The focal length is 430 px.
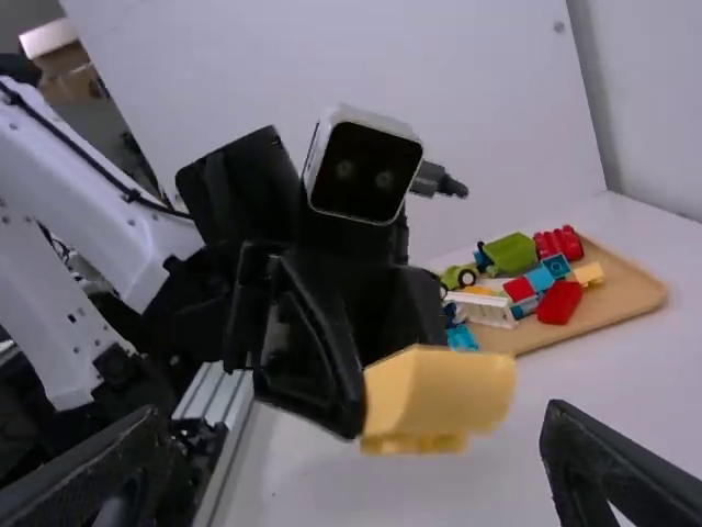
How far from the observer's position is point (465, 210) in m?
0.82

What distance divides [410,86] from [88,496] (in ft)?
2.54

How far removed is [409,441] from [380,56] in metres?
0.74

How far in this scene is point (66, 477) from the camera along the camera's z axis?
0.06 m

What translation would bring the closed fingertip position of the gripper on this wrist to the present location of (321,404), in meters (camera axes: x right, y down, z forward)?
(-0.011, 0.009, 0.045)

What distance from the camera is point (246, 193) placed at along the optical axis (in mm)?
247

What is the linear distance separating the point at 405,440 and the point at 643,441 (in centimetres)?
33.4

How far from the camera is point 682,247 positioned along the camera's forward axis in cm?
55.6

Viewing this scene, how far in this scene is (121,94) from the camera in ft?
2.44

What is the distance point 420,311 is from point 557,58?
2.440 feet

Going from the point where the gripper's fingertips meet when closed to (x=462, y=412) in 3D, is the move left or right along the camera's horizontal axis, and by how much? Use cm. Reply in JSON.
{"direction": "right", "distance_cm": 2.7}

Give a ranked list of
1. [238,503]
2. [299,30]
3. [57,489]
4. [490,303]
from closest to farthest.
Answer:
1. [57,489]
2. [238,503]
3. [490,303]
4. [299,30]

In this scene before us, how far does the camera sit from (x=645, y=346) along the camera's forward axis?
432 mm

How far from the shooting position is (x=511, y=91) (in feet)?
2.45

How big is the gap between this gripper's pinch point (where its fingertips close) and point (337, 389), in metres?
0.04

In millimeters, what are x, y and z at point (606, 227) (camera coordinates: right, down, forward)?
(406, -65, 684)

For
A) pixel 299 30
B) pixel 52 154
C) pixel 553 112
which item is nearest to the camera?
pixel 52 154

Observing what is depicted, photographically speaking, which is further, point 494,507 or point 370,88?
point 370,88

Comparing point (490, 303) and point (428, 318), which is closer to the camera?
point (428, 318)

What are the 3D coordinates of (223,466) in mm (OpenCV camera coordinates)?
(-149, 228, 494)

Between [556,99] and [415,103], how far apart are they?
250 millimetres

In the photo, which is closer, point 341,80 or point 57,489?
point 57,489

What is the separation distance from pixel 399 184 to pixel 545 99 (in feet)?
2.29

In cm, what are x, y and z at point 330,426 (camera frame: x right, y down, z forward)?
(-0.7, 4.9, 13.3)

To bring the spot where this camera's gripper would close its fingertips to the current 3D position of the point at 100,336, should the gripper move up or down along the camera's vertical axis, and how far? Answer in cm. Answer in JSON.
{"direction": "down", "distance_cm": 2.3}

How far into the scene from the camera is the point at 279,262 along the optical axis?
0.17 meters

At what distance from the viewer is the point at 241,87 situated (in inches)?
29.16
